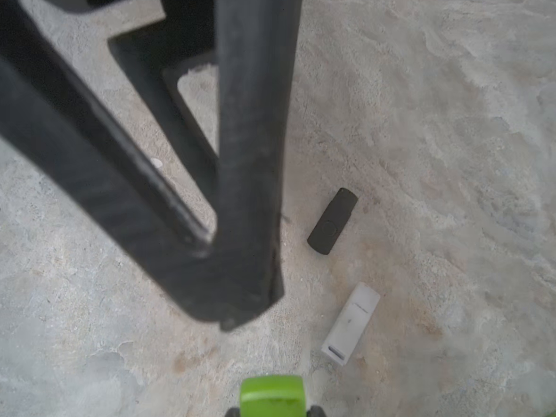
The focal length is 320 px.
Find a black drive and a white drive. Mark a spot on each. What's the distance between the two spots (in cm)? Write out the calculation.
Black drive: at (332, 226), depth ~ 24.3 cm
White drive: at (351, 323), depth ~ 23.0 cm
Difference in the image plane ~ 6.6 cm
Depth difference = 24.3 - 23.0 = 1.3 cm
Total distance = sqrt(difference in the image plane**2 + depth difference**2) = sqrt(6.6**2 + 1.3**2) = 6.7 cm
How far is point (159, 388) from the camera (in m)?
0.20
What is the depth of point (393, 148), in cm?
28.5
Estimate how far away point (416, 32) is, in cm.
33.8
